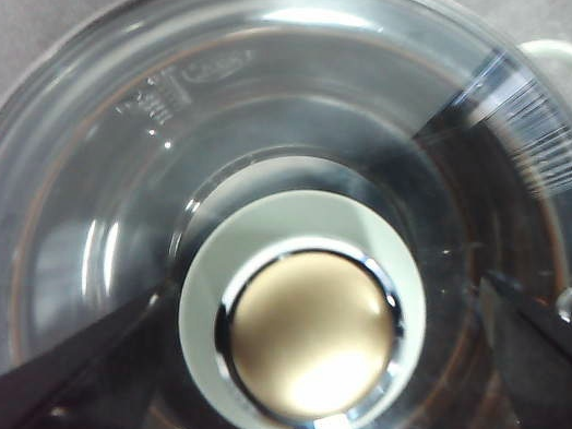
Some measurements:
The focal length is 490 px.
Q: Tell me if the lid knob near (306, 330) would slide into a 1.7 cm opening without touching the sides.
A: No
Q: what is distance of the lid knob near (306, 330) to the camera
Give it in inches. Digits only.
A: 4.6
